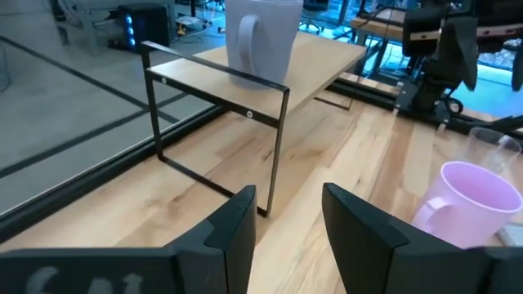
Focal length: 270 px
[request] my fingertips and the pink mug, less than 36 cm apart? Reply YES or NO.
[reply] YES
